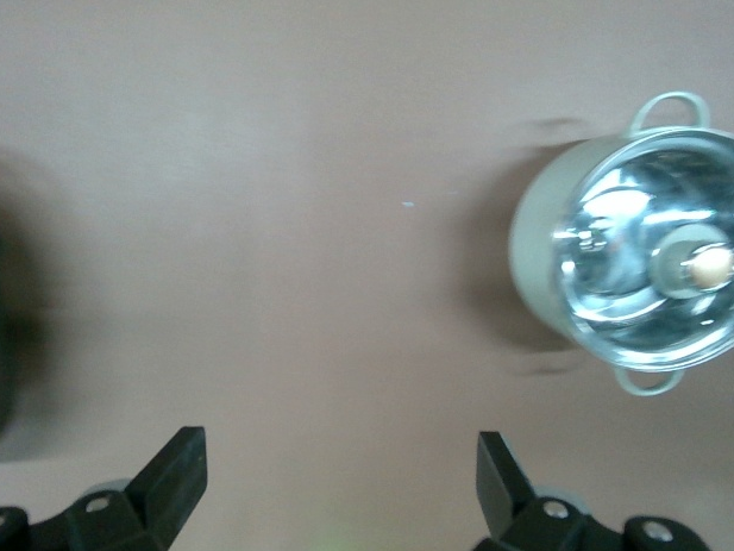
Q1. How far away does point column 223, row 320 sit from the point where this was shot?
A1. The depth is 58.8 centimeters.

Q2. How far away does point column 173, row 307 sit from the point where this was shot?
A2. The depth is 58.3 centimeters.

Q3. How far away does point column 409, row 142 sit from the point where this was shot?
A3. The depth is 54.9 centimeters.

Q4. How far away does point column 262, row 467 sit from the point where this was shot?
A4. The depth is 63.3 centimeters.

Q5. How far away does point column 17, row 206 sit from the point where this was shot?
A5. The depth is 55.2 centimeters.

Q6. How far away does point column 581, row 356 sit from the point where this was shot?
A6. The depth is 61.2 centimeters.

